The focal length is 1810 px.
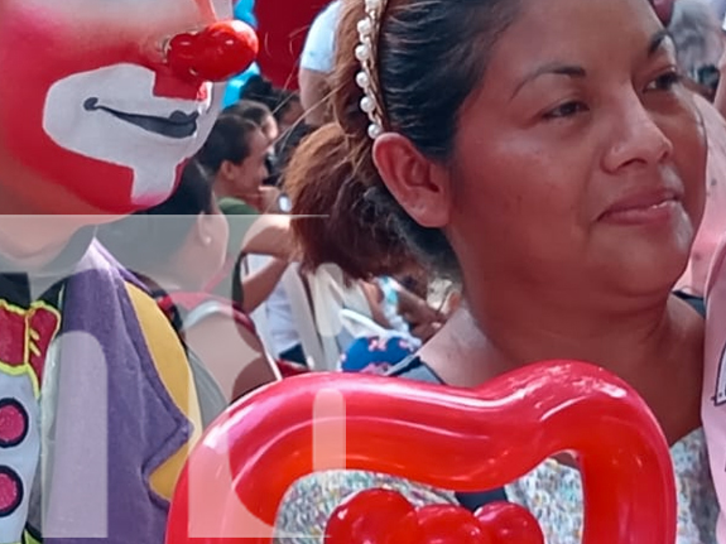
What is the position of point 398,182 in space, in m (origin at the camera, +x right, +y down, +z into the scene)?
(0.04, -0.09, 1.90)

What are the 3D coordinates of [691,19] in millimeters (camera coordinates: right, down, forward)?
(1236, -952, 6851)

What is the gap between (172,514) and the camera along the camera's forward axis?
1.39 meters

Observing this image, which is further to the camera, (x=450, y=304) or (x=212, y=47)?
(x=450, y=304)

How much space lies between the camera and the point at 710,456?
1812 millimetres

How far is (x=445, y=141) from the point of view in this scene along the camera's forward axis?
1844 millimetres

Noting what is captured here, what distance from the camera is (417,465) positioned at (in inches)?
56.4

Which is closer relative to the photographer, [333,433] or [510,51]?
[333,433]

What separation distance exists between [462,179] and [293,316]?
3213 millimetres

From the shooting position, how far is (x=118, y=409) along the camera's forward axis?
1.81m

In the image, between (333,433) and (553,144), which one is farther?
(553,144)

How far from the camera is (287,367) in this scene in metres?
4.54

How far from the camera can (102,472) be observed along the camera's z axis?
69.4 inches

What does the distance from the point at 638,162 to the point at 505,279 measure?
0.66 ft

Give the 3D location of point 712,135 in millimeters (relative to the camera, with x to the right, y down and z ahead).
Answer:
(504, -197, 2628)

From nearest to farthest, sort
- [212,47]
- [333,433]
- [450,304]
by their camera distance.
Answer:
[333,433] → [212,47] → [450,304]

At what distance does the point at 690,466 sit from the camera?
6.01 feet

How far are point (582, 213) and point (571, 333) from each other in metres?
0.15

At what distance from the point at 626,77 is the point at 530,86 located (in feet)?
0.32

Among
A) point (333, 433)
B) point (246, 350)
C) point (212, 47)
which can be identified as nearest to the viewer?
point (333, 433)

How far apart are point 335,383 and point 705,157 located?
0.59 metres

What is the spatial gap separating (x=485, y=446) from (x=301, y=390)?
0.53ft

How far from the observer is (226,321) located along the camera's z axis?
393 centimetres
